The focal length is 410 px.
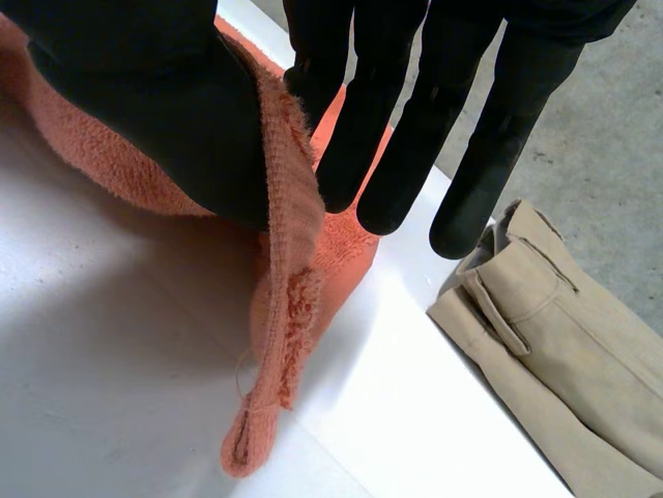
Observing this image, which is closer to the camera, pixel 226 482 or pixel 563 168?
pixel 226 482

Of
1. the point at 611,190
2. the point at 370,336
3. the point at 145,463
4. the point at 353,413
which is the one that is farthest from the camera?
the point at 611,190

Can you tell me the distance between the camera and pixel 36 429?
0.326 ft

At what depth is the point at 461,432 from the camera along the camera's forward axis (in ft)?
0.65

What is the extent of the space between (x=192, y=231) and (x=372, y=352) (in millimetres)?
102

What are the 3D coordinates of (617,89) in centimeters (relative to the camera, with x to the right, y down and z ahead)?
(37.0, -19.9, 51.6)

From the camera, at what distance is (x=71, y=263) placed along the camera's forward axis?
5.35 inches

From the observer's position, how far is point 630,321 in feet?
0.79

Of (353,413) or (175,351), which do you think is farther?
(353,413)

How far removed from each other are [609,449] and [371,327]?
14.4 cm

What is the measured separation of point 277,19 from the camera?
0.65 metres

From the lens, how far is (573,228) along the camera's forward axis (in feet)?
1.92

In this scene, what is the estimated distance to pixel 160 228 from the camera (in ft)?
0.55

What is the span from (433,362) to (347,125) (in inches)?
5.83

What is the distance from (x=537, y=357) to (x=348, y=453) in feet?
0.44

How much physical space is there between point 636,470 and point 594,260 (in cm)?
44.6

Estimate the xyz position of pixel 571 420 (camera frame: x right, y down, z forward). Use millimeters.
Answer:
(133, 96, 222)

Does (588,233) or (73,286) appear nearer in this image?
(73,286)

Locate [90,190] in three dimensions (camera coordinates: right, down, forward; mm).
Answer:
(-93, -22, 159)

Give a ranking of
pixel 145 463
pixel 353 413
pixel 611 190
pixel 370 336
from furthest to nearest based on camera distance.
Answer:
pixel 611 190, pixel 370 336, pixel 353 413, pixel 145 463

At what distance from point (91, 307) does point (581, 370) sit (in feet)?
0.77

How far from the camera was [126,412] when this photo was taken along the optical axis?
0.11 meters

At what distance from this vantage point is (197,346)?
0.14 metres
